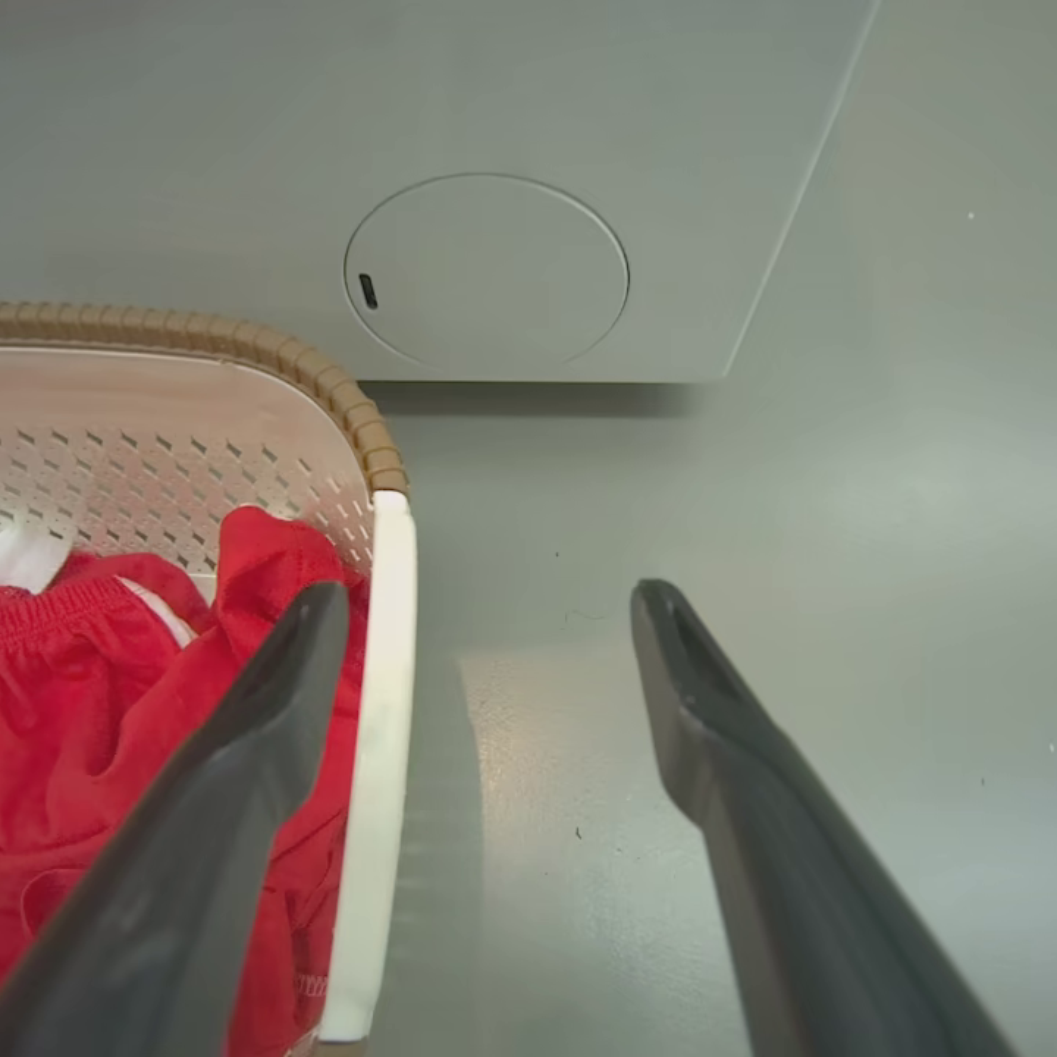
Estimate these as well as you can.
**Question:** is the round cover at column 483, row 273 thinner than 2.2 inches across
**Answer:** No

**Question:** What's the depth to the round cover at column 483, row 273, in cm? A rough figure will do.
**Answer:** Roughly 26 centimetres

